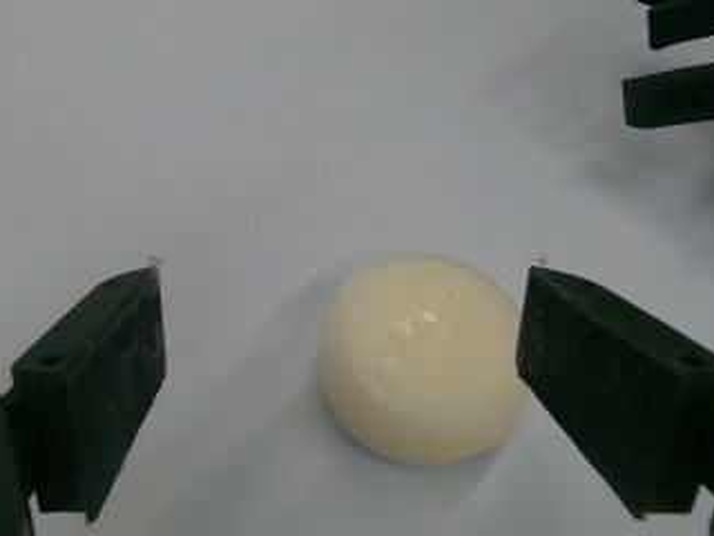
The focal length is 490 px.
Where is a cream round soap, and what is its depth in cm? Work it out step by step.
Location: (422, 356)
Opposite edges: (409, 255), (432, 464)
Size in the image = √((432 - 409)² + (464 - 255)²) = 210 px
Real size ≈ 6.4 cm
Depth = focal length × real size / size in the image = 490 × 6.4 / 210 = 14.9 cm
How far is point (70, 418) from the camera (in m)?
0.07
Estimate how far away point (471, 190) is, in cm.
23.2
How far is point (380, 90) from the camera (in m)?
0.28
